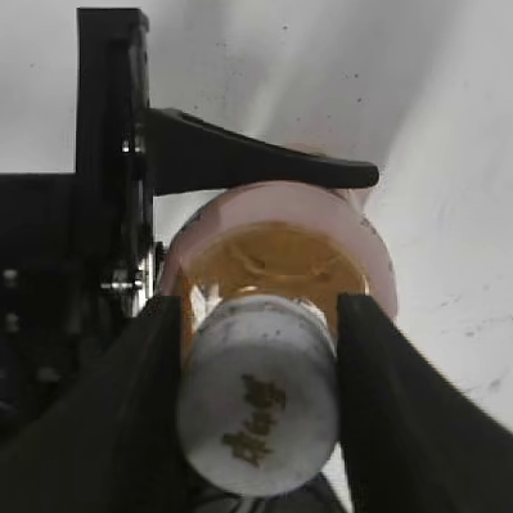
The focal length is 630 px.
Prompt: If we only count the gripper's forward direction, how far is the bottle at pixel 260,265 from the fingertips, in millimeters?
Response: 30 millimeters

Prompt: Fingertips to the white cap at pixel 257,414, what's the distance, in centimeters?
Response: 1.7 centimeters

